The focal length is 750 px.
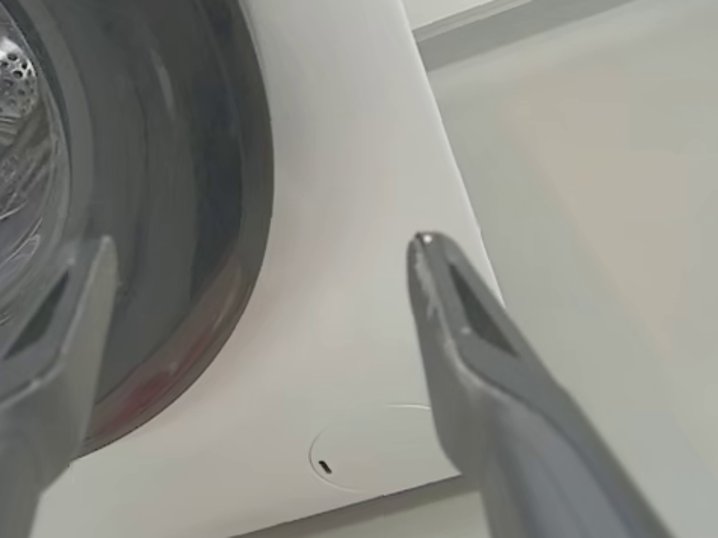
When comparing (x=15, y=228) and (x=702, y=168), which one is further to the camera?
(x=702, y=168)

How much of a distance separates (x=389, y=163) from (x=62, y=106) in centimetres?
16.6

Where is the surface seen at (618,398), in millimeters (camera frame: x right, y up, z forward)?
(205, -101, 611)

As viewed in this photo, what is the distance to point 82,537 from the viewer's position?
1.875 feet

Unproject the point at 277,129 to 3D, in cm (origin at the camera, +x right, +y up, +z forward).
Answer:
(-4.1, 7.0, 36.2)

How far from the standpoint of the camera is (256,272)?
1.279 ft

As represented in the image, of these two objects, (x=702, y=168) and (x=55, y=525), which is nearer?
(x=55, y=525)

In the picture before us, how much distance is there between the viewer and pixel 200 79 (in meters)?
0.319

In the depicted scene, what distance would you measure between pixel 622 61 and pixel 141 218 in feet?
2.466

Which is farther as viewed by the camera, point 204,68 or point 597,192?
point 597,192

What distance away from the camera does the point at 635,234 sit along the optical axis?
0.725 meters

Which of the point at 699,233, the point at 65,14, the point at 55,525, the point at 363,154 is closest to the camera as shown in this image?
the point at 65,14

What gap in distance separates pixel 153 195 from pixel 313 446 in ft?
0.823

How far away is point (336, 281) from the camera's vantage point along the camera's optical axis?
0.436m

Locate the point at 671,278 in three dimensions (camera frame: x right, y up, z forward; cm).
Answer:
(27.2, -0.7, 67.4)

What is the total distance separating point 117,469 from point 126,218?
0.781ft

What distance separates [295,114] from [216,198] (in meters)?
0.057

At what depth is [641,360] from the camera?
627 millimetres

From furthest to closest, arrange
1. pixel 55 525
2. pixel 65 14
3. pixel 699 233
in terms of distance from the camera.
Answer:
pixel 699 233, pixel 55 525, pixel 65 14

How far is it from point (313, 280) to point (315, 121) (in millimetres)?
104

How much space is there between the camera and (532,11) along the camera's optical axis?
1022mm

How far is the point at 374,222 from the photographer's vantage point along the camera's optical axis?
412 mm

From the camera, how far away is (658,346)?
63.0 cm
